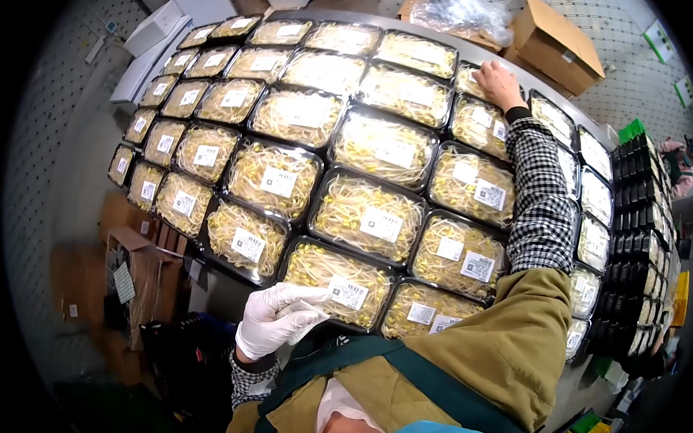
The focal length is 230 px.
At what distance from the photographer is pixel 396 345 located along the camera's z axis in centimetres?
27.0

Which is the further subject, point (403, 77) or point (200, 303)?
point (200, 303)

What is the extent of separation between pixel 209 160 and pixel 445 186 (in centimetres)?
44.8

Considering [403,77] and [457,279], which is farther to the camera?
[403,77]

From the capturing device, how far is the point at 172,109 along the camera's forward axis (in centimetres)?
45.4

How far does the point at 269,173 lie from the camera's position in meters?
0.39

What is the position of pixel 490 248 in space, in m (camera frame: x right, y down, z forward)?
(0.246, 0.056, 0.342)

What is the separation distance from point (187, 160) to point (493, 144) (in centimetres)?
62.1

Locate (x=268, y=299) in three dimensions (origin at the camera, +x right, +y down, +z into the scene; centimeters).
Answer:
(-8.3, 8.7, 22.7)

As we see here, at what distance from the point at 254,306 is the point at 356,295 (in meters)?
0.18

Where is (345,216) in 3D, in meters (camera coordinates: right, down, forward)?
(-0.002, 0.000, 0.374)

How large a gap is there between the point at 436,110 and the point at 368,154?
6.39 inches

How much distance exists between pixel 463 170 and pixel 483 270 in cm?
17.5

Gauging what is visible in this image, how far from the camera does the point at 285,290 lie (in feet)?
0.77

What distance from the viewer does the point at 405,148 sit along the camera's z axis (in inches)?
14.98

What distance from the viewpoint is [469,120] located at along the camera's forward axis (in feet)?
1.21

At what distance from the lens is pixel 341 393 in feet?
0.72

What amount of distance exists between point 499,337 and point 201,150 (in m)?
0.57

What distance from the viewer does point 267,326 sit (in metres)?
0.23

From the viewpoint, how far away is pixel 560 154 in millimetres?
345
